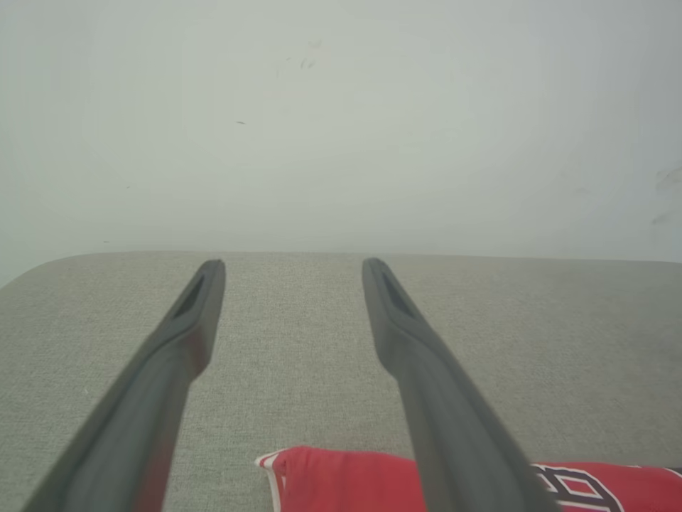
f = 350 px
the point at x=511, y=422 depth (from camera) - 28cm
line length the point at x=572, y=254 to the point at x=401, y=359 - 84cm
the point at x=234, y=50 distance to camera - 51cm
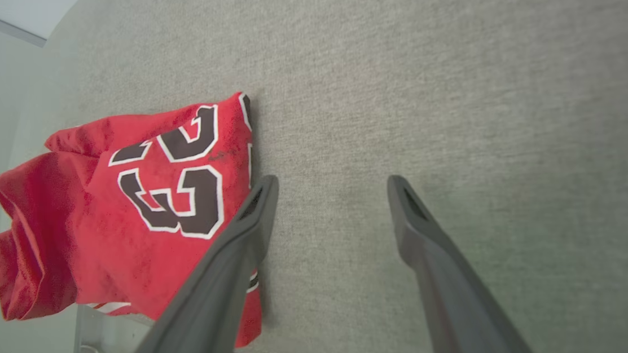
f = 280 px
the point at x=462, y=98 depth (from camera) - 12cm
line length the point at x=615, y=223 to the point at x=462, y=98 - 8cm
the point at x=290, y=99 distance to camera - 17cm
